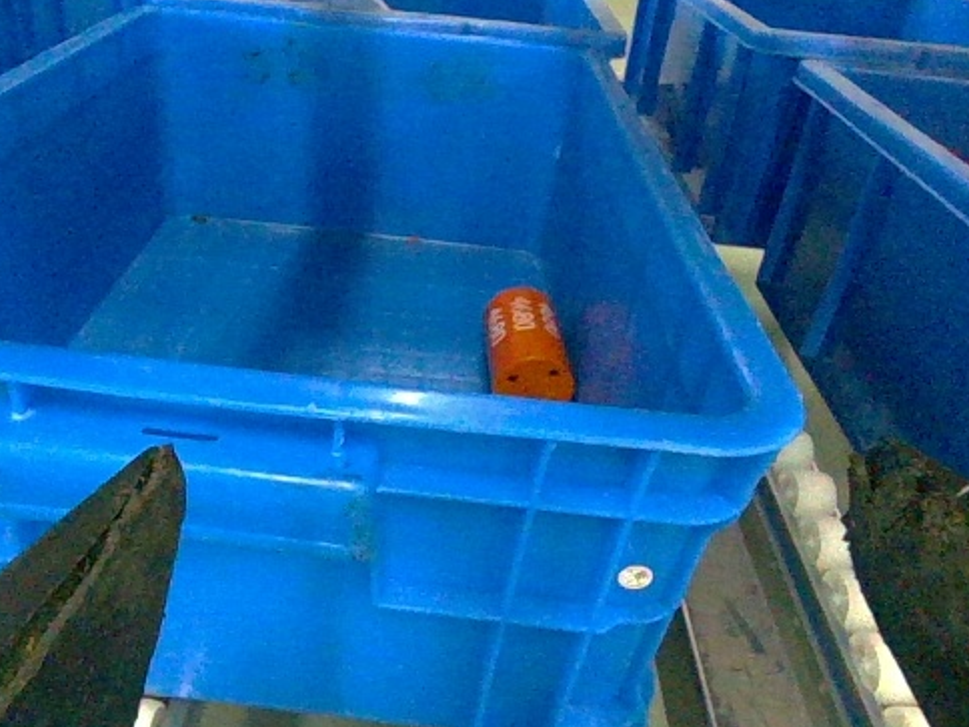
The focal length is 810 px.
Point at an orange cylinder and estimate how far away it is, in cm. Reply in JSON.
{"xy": [521, 333], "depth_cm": 45.7}
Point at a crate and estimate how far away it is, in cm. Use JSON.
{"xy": [201, 235], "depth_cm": 60.8}
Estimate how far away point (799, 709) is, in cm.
29.7
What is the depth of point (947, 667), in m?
0.08
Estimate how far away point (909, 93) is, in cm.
56.1
